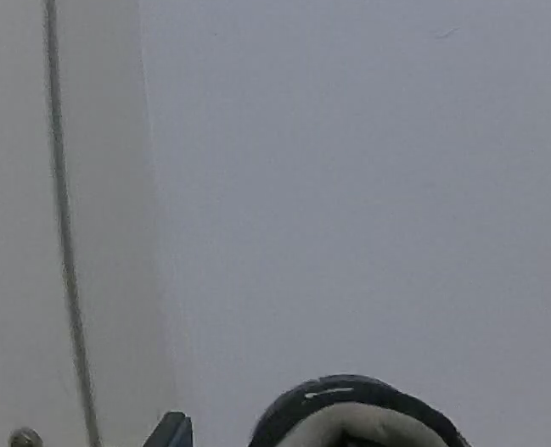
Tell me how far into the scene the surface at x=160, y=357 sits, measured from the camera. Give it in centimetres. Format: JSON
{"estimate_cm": 50.0}
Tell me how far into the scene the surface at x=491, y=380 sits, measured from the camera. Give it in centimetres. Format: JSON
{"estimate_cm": 50.8}
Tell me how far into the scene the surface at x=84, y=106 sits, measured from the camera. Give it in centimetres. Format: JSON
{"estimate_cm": 50.4}
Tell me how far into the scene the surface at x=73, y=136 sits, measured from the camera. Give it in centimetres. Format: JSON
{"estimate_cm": 50.2}
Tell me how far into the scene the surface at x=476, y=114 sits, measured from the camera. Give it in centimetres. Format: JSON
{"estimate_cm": 51.5}
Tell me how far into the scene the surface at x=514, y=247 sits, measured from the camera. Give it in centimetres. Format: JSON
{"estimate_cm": 51.2}
